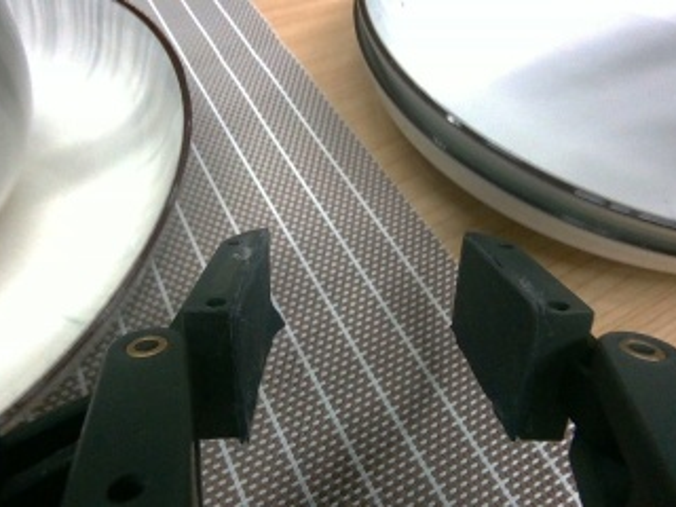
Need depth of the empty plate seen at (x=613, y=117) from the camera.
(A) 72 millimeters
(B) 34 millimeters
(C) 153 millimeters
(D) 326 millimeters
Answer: (C) 153 millimeters
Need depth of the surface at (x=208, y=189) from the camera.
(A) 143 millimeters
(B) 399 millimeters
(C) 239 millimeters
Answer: (A) 143 millimeters
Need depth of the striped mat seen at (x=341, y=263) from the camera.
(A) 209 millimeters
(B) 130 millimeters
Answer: (B) 130 millimeters
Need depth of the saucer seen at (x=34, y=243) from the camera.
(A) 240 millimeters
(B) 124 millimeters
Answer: (B) 124 millimeters
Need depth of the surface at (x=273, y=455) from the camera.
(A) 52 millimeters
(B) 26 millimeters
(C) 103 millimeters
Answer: (C) 103 millimeters
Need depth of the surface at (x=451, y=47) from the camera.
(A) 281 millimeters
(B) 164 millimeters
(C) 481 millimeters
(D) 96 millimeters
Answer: (B) 164 millimeters
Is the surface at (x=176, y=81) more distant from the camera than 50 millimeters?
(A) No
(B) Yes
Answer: (B) Yes
